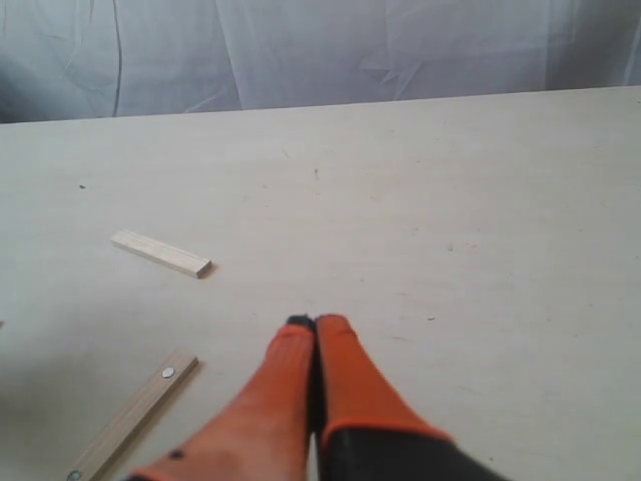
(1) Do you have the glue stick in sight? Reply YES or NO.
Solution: NO
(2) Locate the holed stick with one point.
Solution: (131, 415)
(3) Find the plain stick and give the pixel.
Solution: (161, 254)
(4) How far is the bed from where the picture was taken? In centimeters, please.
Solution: I don't see the bed anywhere in the frame.
